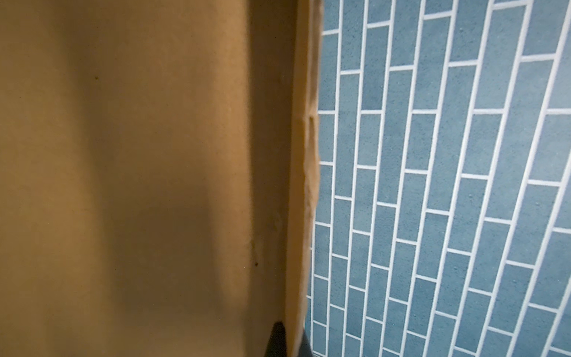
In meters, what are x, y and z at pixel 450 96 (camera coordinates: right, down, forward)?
(0.253, -0.117, 0.390)

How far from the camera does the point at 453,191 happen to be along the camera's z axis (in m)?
0.41

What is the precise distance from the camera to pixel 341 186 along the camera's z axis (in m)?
0.50

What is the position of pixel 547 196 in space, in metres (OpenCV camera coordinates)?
(0.380, 0.024, 0.361)

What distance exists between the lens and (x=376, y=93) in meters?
0.44

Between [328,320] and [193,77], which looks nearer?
[193,77]

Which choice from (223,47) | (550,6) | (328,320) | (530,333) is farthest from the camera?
(328,320)

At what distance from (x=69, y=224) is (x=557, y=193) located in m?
0.54

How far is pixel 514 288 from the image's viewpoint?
40.2 centimetres

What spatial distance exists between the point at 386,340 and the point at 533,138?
441 mm

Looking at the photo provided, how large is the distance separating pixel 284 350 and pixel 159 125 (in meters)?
0.09

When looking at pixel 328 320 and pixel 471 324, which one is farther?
pixel 328 320

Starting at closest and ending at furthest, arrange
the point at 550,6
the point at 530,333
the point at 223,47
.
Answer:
the point at 223,47 < the point at 550,6 < the point at 530,333

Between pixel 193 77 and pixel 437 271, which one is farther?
pixel 437 271

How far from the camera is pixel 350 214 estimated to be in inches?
19.88

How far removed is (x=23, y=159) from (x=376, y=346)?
0.65 meters

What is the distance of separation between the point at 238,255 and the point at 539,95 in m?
0.46

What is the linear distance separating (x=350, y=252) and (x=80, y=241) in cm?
49.0

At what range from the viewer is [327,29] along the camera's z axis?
45.3 cm

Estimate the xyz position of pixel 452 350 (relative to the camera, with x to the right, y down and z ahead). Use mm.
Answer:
(326, 315, 471)

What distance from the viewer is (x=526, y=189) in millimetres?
370

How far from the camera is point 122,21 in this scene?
8.9 cm

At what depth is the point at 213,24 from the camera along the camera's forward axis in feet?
0.28
